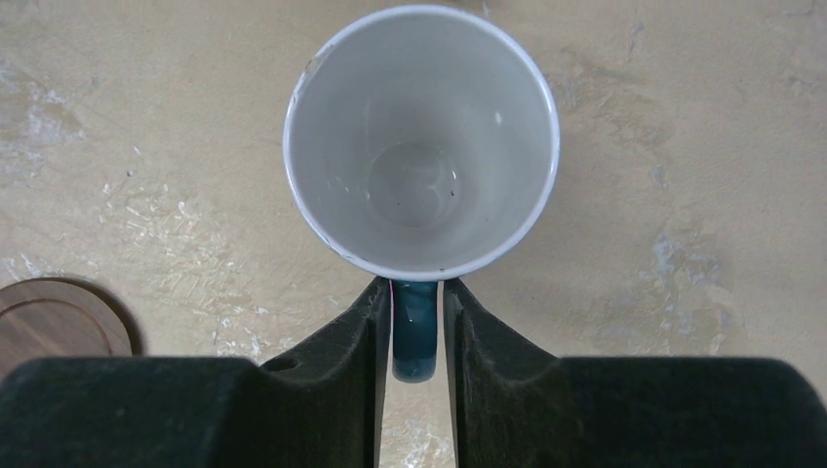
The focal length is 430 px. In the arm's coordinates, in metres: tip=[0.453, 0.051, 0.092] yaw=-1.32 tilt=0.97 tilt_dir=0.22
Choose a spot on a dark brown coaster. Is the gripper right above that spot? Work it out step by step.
Dark brown coaster: at (59, 322)
Spot straight below the gripper: (416, 284)
Error right in the image ~ -0.180 m
Error up in the image ~ -0.021 m
Image right, in the arm's axes = (cos(yaw), sin(yaw)) = (cos(-1.32), sin(-1.32)) = (0.248, -0.969)
Image up, in the arm's axes = (-sin(yaw), cos(yaw)) = (0.969, 0.248)
Move = error right * image right + error up * image up = -0.180 * (0.248, -0.969) + (-0.021) * (0.969, 0.248) = (-0.065, 0.169) m
Target = tip + move = (0.453, 0.051) + (-0.065, 0.169) = (0.388, 0.220) m
Distance to move = sqrt((-0.065)**2 + 0.169**2) = 0.181 m
Lined up (within 0.02 m)? 0.181 >= 0.02, so no
